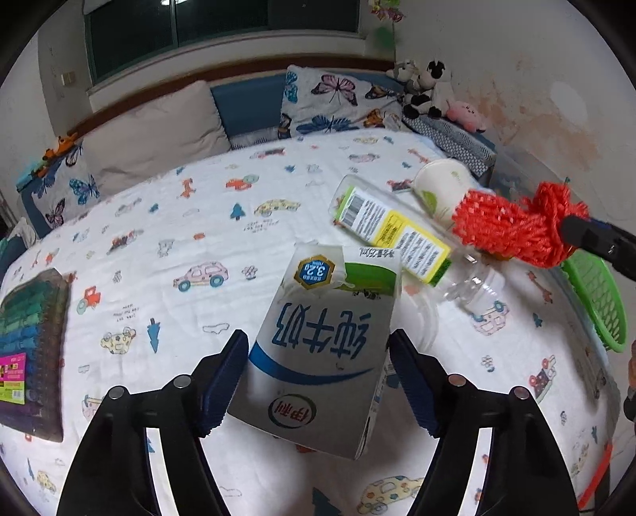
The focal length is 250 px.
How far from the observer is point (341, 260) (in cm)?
13.1

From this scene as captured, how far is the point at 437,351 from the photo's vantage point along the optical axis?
166 millimetres

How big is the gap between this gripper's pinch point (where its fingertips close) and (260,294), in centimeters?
8.2

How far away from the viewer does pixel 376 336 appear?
0.346 feet

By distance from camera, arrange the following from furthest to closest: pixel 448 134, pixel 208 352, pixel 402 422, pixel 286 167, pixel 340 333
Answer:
pixel 448 134, pixel 286 167, pixel 208 352, pixel 402 422, pixel 340 333

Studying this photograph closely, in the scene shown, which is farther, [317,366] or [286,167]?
[286,167]

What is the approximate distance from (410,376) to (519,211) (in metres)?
0.137

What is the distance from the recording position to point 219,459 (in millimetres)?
117

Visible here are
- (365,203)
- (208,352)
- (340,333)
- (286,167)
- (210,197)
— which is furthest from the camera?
(286,167)

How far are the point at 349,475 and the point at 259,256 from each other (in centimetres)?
19.4

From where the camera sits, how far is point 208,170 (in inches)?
12.89

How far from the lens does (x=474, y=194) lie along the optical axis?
0.483ft

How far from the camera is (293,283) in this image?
0.131 metres

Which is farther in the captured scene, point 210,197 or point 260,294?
point 210,197

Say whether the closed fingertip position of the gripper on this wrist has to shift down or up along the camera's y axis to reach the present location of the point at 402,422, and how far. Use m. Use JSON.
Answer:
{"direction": "down", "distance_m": 0.068}

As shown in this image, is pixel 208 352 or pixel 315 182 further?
pixel 315 182

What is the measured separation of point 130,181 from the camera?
0.677 m

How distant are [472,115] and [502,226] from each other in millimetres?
1139

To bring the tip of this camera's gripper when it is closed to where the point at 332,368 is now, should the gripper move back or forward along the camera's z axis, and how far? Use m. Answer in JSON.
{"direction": "back", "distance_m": 0.027}

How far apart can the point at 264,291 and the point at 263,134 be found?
3.267 ft

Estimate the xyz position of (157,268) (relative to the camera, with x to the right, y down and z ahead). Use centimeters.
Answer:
(-16.3, -0.1, 21.2)

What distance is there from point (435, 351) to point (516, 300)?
12.3 cm

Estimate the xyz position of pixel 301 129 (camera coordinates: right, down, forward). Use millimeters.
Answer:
(-68, -580, 893)

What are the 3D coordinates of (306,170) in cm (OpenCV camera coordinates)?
(-1.5, -13.8, 31.7)

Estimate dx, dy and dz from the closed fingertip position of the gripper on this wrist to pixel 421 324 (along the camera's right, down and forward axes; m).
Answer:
(0.083, 0.008, 0.050)

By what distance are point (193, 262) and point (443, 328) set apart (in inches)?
9.20

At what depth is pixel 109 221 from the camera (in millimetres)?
264
